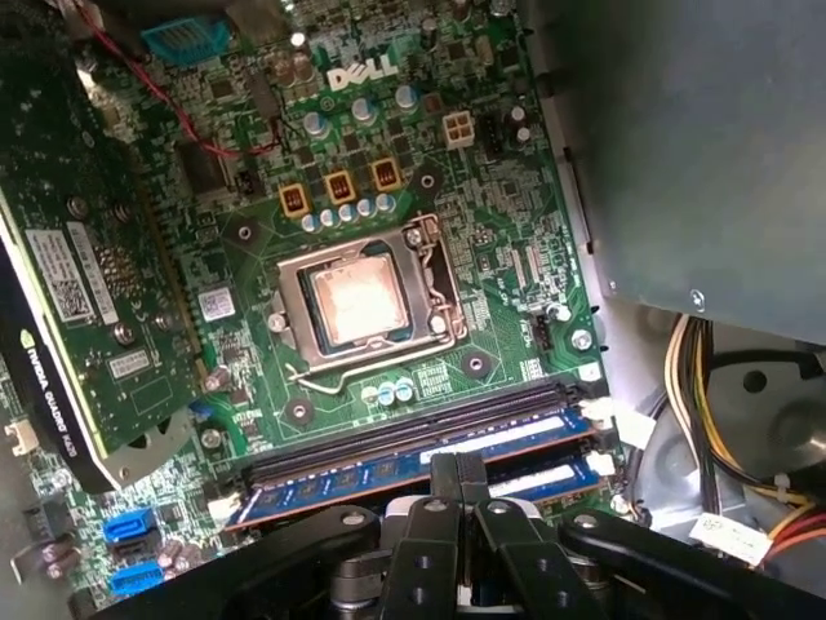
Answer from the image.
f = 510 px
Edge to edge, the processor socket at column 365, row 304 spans 5.0 cm.
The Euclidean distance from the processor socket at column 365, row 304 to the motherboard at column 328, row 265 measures 2.1 cm.
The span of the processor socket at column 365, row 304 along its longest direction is 7.4 cm.
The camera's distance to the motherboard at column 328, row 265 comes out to 19.9 cm.
